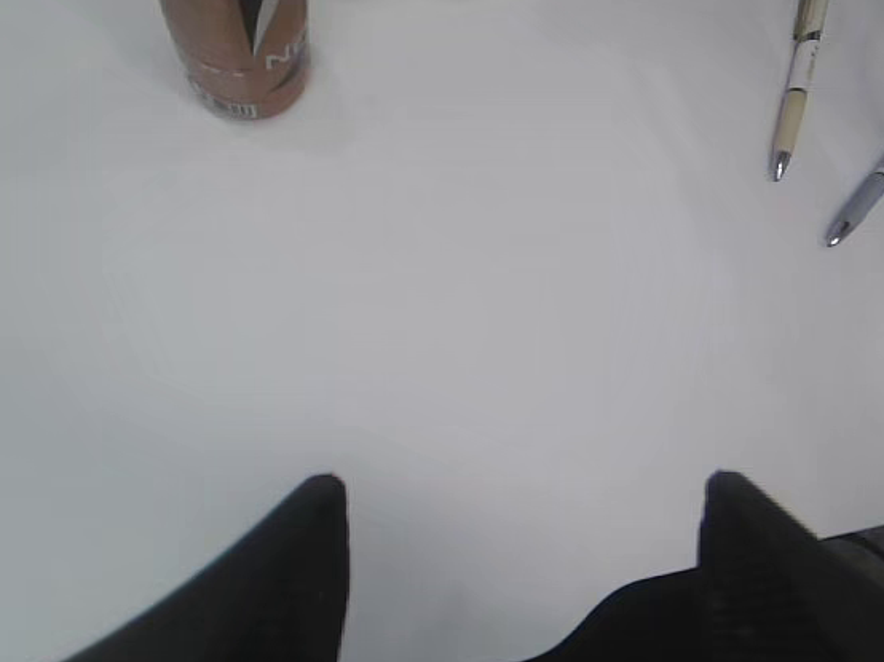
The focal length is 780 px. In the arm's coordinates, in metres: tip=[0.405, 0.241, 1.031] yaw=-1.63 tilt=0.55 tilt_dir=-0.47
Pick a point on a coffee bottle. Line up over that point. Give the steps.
Coffee bottle: at (235, 18)
Where the gripper would land: (389, 458)
Offset right in the picture ~ -0.068 m
Offset up in the picture ~ 0.166 m
Picture right, in the arm's axes = (cos(yaw), sin(yaw)) = (cos(-1.63), sin(-1.63)) = (-0.059, -0.998)
Picture up, in the arm's axes = (-sin(yaw), cos(yaw)) = (0.998, -0.059)
Move = offset right * picture right + offset up * picture up = -0.068 * (-0.059, -0.998) + 0.166 * (0.998, -0.059) = (0.170, 0.058) m
New position = tip + move = (0.405, 0.241) + (0.170, 0.058) = (0.575, 0.299) m
Length of the move = sqrt(0.170**2 + 0.058**2) = 0.180 m
Lined up before the move (within 0.02 m)? 0.180 >= 0.02, so no
